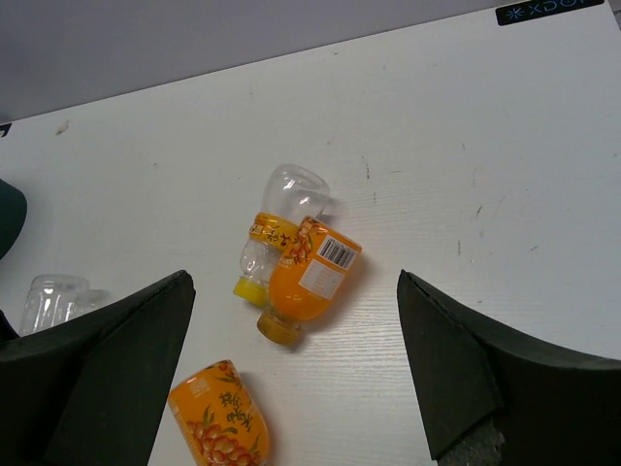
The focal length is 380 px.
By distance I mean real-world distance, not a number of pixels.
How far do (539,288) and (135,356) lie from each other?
33.3cm

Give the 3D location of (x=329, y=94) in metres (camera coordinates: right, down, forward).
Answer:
(0.025, -0.191, 0.503)

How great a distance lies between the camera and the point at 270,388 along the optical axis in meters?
0.365

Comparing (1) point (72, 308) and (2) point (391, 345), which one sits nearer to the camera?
(2) point (391, 345)

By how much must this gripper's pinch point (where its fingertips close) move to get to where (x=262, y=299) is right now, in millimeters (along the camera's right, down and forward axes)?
(-43, 45, 236)

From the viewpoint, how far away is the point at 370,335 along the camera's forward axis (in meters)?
0.356

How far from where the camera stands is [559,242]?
0.337m

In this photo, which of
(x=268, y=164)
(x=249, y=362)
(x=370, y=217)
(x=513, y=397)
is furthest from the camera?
(x=268, y=164)

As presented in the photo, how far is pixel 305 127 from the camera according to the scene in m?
0.493

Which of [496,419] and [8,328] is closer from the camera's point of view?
[496,419]

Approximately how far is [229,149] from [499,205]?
1.125 feet

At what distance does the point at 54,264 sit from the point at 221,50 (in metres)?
0.395

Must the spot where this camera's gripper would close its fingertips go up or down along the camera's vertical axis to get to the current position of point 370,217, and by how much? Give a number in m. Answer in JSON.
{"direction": "up", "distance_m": 0.039}

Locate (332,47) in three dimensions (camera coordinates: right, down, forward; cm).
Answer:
(3.1, -27.4, 54.0)

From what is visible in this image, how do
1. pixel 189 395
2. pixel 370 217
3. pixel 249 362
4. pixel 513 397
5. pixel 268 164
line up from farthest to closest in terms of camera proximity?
pixel 268 164
pixel 370 217
pixel 249 362
pixel 189 395
pixel 513 397

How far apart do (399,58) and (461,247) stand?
275mm

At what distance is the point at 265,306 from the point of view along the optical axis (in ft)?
1.320

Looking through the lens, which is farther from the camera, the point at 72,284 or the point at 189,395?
the point at 72,284

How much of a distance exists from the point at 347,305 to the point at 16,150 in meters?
0.704

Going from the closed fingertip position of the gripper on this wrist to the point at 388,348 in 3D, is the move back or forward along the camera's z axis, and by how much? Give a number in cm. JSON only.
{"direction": "forward", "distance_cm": 19.7}

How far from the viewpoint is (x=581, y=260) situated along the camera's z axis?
325 millimetres

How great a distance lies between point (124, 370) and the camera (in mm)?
96

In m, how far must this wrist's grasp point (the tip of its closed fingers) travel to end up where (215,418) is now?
0.211

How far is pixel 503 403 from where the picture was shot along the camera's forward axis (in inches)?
2.74

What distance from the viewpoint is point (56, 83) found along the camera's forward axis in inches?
25.47

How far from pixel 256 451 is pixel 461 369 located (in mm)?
269

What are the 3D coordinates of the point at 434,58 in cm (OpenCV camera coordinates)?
(15.5, -22.6, 47.3)
